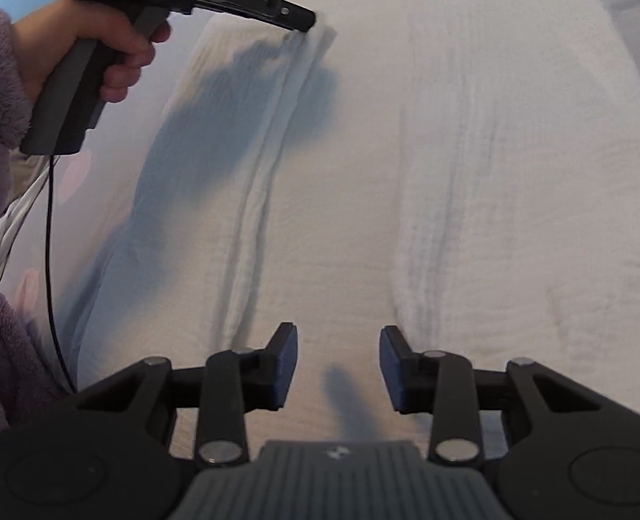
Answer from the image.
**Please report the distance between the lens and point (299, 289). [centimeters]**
22.6 cm

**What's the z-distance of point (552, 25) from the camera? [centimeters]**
23.1 cm

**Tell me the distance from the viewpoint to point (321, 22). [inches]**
13.2 in

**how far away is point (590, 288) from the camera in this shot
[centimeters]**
16.3 cm

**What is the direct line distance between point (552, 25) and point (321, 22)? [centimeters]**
21.0 cm

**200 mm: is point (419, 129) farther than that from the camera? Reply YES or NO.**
YES

